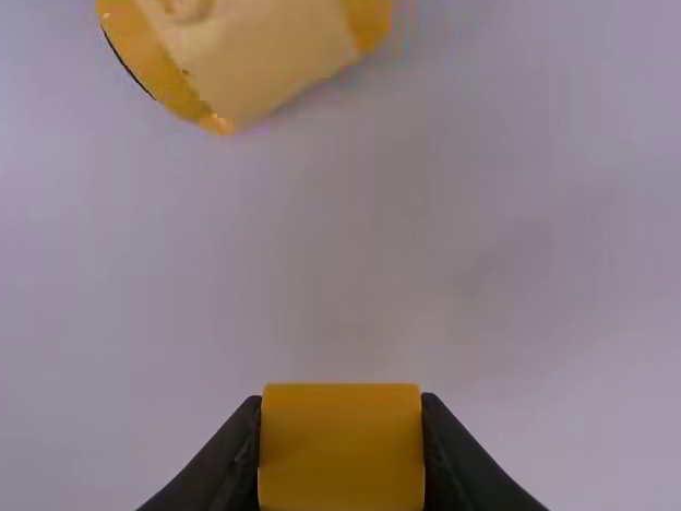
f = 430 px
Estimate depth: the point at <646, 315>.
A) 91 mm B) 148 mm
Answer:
B)
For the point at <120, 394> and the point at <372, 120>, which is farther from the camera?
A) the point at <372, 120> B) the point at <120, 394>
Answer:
B)
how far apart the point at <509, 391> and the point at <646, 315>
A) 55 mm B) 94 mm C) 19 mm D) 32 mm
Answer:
A)
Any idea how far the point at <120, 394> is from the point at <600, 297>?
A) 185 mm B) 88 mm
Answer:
A)
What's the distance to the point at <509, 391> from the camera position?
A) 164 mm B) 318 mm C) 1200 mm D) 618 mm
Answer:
A)
